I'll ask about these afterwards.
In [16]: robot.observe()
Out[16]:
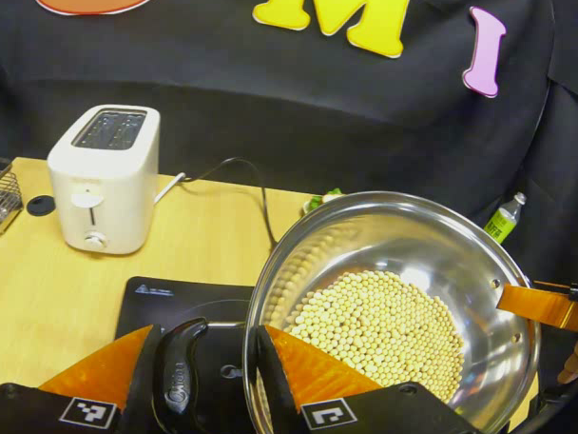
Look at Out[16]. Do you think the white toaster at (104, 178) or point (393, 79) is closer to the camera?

the white toaster at (104, 178)

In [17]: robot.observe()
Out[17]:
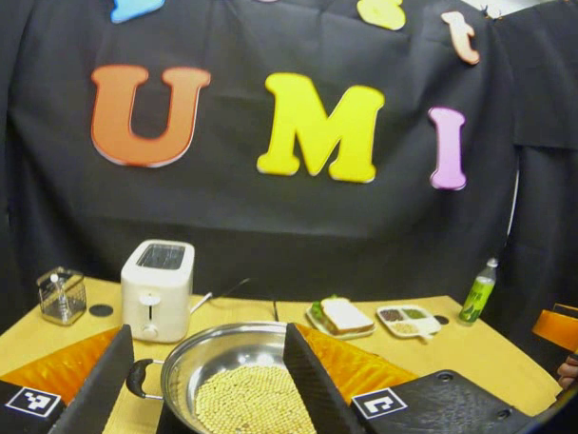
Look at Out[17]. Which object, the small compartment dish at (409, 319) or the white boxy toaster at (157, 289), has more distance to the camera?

the small compartment dish

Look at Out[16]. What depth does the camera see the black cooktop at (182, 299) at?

300 mm

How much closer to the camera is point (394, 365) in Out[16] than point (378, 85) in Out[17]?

591 mm

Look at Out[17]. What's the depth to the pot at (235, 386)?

339 mm

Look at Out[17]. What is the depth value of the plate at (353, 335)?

601 mm

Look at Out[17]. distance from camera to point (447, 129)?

847 mm

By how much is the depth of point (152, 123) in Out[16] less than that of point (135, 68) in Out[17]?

223 mm

